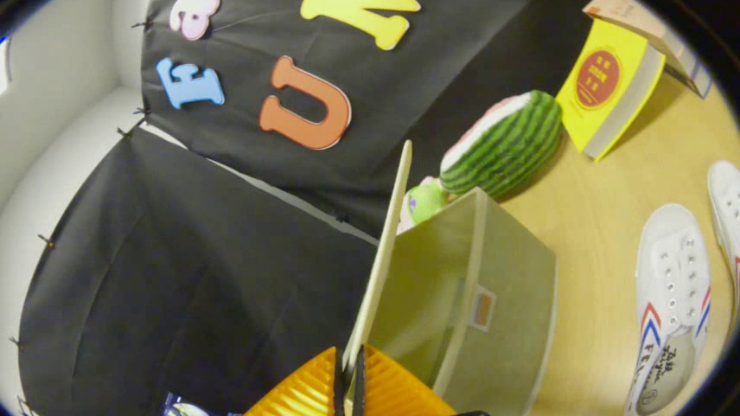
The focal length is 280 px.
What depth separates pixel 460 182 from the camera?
1.684 feet

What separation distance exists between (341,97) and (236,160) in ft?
2.050

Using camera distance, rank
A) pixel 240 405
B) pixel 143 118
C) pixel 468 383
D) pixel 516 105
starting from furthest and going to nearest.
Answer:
pixel 143 118, pixel 240 405, pixel 516 105, pixel 468 383

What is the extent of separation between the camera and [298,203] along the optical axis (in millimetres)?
1165

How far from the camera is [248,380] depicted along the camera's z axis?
2.713 feet

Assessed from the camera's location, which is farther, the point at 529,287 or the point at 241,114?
the point at 241,114

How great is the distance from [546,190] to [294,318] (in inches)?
37.65

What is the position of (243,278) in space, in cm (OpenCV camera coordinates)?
(-48.7, 30.1, 98.2)

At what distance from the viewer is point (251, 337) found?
90.4 centimetres

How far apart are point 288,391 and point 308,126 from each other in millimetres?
923

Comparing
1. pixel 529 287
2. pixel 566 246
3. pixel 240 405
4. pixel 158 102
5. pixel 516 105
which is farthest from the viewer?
pixel 158 102

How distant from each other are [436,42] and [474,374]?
2.368 ft

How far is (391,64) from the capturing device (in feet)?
2.123

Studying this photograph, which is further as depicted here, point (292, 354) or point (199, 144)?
point (199, 144)

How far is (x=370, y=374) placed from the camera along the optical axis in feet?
0.333

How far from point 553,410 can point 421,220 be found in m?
0.502

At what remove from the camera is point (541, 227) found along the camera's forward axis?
0.390 m

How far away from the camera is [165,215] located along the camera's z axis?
99.4 cm

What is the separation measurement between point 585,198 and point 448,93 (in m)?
0.464

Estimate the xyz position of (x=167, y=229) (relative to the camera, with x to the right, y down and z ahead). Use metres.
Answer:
(-0.851, 0.079, 0.974)

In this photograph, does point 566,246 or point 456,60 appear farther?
point 456,60

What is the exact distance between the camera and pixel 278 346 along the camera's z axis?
2.996 ft

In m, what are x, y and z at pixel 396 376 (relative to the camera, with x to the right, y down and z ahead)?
(0.013, 0.080, 0.099)
